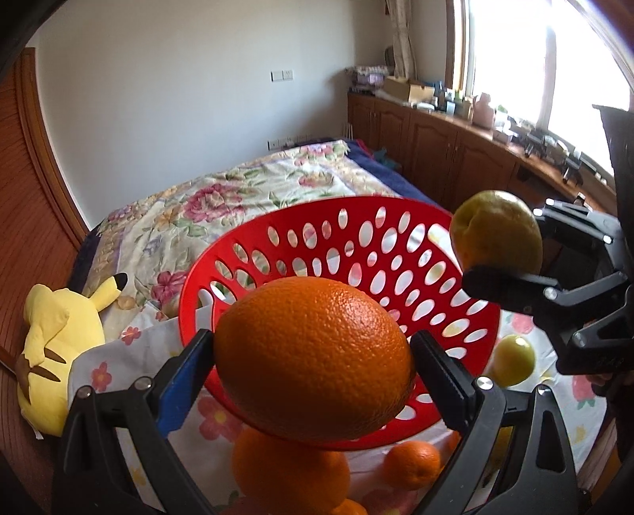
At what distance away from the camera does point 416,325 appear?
0.219 metres

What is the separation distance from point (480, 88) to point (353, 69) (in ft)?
3.330

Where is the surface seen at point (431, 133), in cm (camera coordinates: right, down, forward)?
(70.9, -79.1, 120.9)

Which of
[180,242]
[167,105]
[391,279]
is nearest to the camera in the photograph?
[391,279]

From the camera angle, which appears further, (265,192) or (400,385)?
(265,192)

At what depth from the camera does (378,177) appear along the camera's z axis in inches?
40.57

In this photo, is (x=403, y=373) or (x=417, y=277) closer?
(x=403, y=373)

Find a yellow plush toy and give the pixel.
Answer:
(60,349)

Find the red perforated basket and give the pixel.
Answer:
[357, 253]

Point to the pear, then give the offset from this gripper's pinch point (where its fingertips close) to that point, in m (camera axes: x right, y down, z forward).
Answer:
[497,231], offset (0.086, -0.050, -0.040)

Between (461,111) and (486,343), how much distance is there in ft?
5.650

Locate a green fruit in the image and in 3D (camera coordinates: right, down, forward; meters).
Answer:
(513,361), at (0.188, 0.093, 0.158)

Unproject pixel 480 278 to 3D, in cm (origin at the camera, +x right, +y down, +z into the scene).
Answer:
(7.9, 0.7, 9.6)

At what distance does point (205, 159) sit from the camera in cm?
166.5

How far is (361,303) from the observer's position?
94 mm

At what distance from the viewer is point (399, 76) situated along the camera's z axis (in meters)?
1.395

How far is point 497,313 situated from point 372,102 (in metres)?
1.907

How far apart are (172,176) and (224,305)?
1.917m

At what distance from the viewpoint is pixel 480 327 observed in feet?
0.481

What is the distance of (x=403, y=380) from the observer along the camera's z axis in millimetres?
82

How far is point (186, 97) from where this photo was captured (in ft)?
4.133
